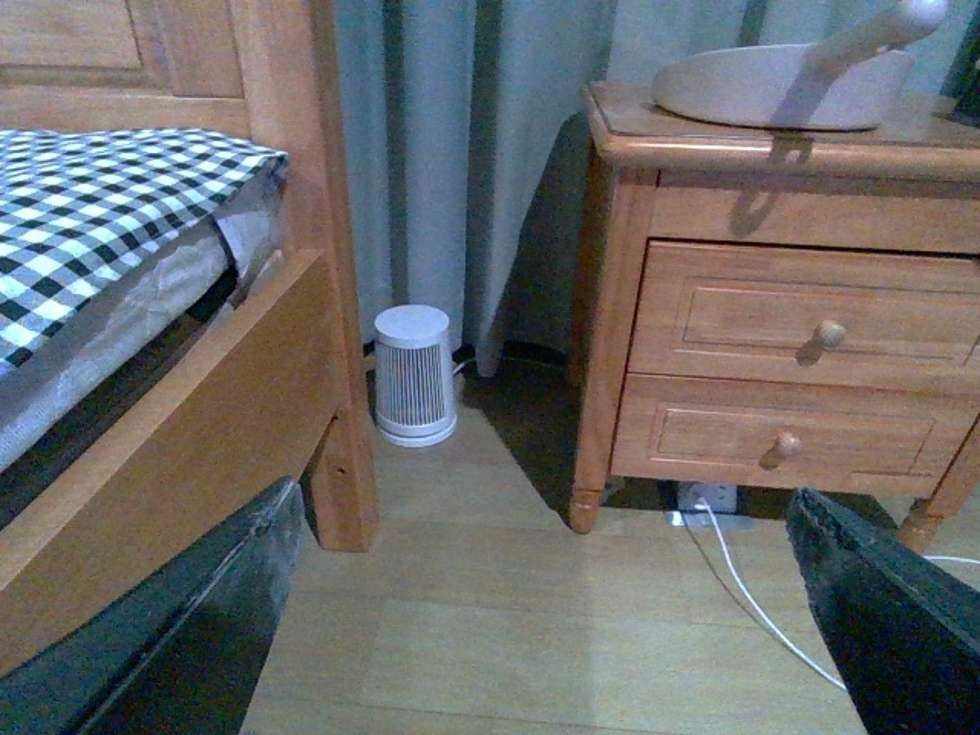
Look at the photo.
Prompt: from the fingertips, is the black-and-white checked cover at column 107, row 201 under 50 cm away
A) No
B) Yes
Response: B) Yes

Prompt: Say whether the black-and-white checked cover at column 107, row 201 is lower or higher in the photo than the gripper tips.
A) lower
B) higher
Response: B) higher

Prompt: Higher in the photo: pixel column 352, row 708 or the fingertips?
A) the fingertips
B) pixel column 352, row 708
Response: A) the fingertips

